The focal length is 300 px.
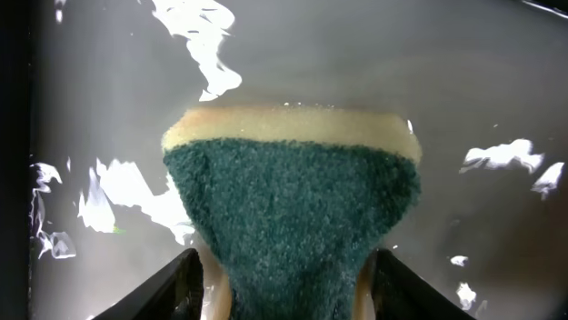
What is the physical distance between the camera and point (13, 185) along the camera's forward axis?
0.087 meters

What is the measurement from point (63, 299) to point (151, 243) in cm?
4.8

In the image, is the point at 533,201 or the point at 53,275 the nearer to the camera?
the point at 533,201

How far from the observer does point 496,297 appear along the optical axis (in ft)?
0.311

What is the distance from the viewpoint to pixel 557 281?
0.090 m

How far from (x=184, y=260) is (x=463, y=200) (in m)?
0.081

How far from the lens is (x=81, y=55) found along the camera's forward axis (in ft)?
0.255

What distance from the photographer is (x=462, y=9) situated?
67 mm

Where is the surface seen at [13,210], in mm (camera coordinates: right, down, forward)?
(-83, 15, 90)

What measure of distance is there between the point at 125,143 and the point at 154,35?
0.104ft

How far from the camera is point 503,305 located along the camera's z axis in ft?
0.314

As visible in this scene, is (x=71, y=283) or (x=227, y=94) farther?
(x=71, y=283)

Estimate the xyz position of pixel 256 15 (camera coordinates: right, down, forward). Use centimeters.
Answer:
(-0.7, -3.5, 7.1)

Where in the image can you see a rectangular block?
(295, 205)

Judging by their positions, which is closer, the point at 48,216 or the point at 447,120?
the point at 447,120

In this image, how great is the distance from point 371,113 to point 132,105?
0.065 m

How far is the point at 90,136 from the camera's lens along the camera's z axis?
3.39 inches

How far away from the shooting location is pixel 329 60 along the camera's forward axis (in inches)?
2.89
